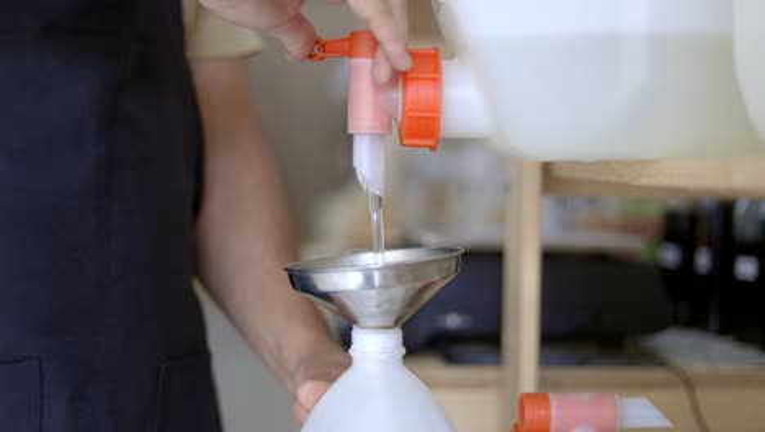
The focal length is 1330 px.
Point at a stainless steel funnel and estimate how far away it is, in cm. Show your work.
Location: (376, 283)
Edges: (295, 288), (455, 275)
Size in the image = sqrt((455 - 295)^2 + (288 - 275)^2) = 161 px
Physical size: about 9.6 cm
Depth = focal length * physical size / size in the image = 1330 * 9.6 / 161 = 79.3 cm
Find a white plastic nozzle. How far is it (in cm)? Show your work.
Location: (370, 161)
Edges: (366, 135), (376, 193)
Size in the image = sqrt((376 - 366)^2 + (193 - 135)^2) = 59 px
Physical size: about 3.8 cm
Depth = focal length * physical size / size in the image = 1330 * 3.8 / 59 = 85.7 cm
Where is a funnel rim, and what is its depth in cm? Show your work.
Location: (375, 265)
Edges: (285, 270), (463, 251)
Size in the image = sqrt((463 - 285)^2 + (270 - 251)^2) = 179 px
Physical size: about 11.1 cm
Depth = focal length * physical size / size in the image = 1330 * 11.1 / 179 = 82.5 cm
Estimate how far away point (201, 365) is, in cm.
117.1
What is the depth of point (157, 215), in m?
1.133
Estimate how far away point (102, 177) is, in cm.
108.3
